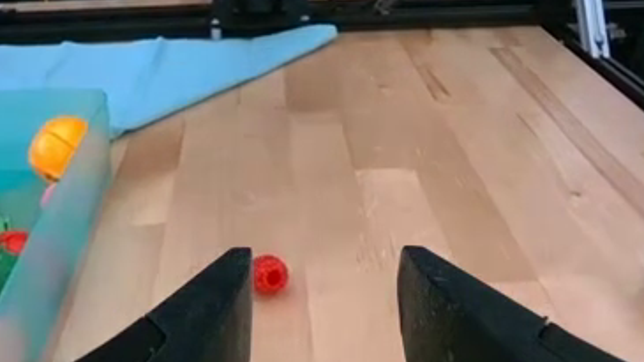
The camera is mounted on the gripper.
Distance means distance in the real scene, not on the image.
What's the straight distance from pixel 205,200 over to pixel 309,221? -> 8.0 cm.
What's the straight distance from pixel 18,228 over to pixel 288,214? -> 18.8 cm.
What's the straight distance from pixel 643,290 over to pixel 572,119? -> 21.8 cm.
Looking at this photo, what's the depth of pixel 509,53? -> 65.6 cm.
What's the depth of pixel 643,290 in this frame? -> 35.5 cm.
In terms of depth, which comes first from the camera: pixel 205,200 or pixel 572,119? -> Pixel 205,200.
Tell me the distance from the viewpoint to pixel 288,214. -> 40.6 cm.
